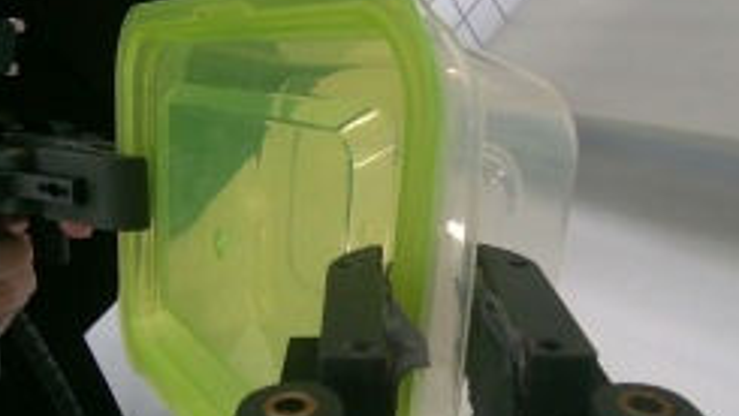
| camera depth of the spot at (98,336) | 51 cm |
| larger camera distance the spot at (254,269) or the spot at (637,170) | The spot at (637,170) |
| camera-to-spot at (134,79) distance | 20 cm |
